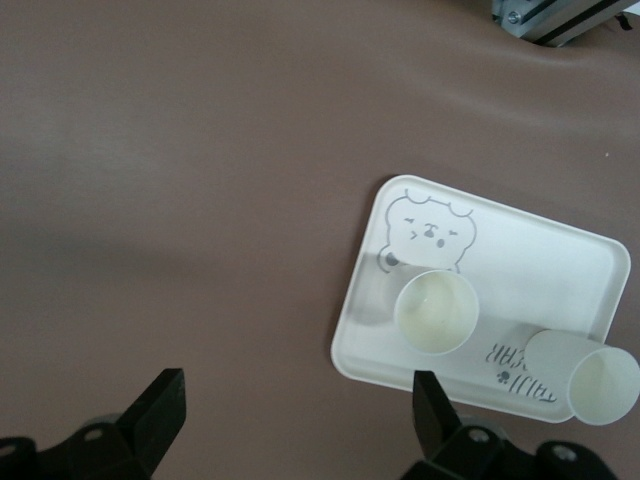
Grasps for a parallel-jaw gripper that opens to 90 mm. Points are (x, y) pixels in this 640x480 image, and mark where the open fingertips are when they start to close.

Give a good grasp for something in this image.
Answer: [[388, 332], [440, 259]]

